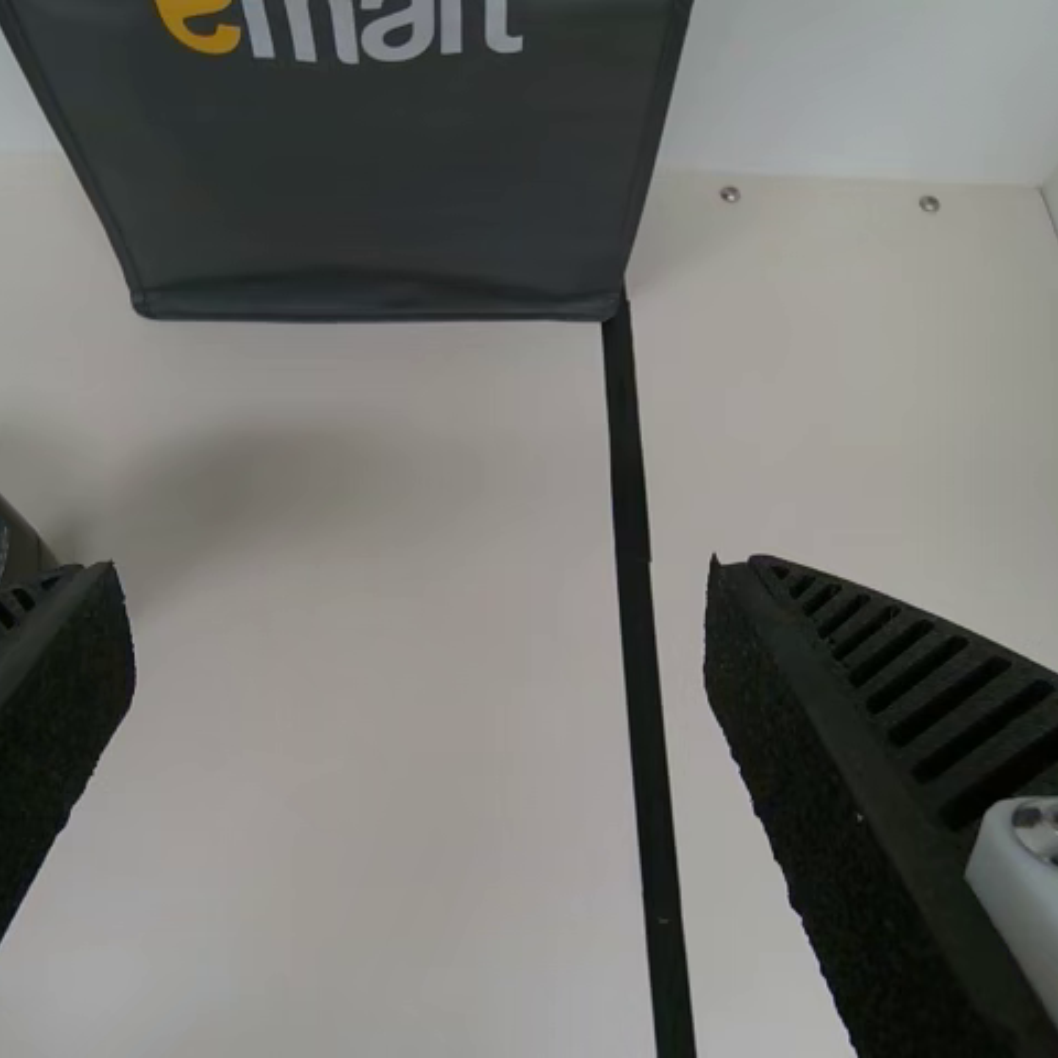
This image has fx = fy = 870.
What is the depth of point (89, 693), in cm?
10.4
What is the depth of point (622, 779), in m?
0.421
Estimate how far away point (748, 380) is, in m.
0.524
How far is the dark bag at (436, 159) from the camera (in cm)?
43.2
